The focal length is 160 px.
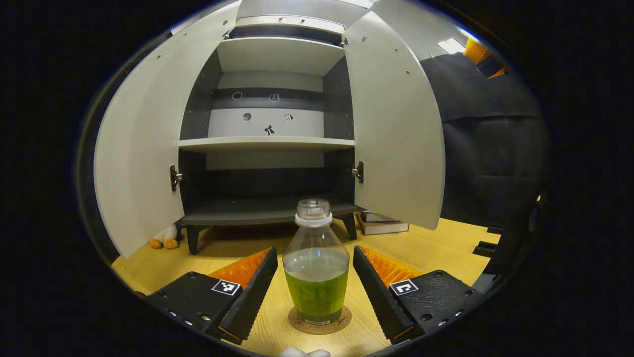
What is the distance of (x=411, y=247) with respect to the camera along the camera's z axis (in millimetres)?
404

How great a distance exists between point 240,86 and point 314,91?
338 millimetres

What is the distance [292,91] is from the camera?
23.48 inches

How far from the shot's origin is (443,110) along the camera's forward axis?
2.479ft

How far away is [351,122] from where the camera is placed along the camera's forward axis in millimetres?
450

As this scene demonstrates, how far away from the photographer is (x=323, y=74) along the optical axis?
60.6 cm

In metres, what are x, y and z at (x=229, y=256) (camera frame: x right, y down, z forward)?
(-0.267, 0.251, 0.368)

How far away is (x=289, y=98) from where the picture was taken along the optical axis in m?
0.598

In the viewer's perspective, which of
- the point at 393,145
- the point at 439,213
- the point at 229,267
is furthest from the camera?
the point at 393,145

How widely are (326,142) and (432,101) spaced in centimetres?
27.5

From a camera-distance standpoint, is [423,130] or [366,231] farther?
[366,231]

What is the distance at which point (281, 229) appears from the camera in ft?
1.894

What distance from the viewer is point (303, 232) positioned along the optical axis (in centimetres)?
12.9

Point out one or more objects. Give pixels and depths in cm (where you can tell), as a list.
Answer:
- bottle (315, 268): 11.4 cm
- wooden table (445, 248): 34.7 cm
- cabinet (267, 138): 34.0 cm
- round coaster (320, 328)

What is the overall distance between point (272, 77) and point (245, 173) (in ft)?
1.640

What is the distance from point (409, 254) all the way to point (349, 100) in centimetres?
56.1

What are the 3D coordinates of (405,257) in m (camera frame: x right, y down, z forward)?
(0.242, 0.243, 0.359)

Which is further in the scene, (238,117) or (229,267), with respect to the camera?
(238,117)
